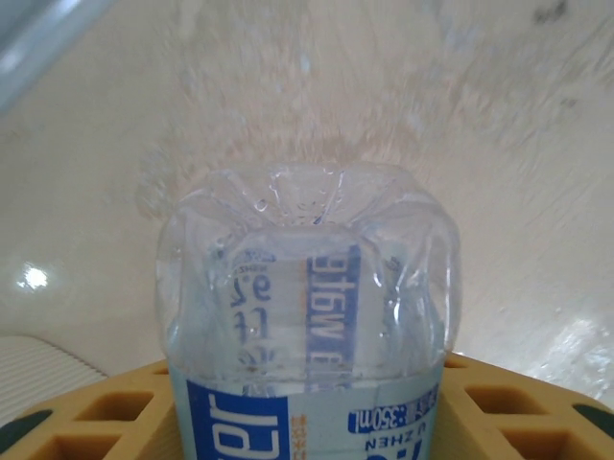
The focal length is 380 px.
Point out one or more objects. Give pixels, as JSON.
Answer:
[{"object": "water bottle", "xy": [307, 316]}]

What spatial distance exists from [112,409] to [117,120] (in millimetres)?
287

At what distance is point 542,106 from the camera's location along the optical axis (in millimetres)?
288

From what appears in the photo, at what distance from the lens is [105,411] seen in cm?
7.0

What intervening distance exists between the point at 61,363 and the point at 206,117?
0.710 ft

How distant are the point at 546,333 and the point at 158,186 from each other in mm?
320

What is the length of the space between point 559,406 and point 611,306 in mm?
288

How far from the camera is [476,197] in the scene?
0.286 meters

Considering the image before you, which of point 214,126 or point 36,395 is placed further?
point 214,126

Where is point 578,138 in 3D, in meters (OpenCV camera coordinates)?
(0.213, -0.069, 0.285)

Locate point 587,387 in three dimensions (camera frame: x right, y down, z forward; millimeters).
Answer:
(211, 119, 275)

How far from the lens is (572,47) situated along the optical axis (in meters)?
0.289

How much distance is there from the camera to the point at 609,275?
0.278m

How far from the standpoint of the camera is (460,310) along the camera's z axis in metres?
0.282

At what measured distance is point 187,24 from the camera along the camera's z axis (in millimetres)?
305

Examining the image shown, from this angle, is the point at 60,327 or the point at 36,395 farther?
the point at 60,327

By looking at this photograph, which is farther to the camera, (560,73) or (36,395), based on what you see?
(560,73)

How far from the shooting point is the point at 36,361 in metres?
0.259
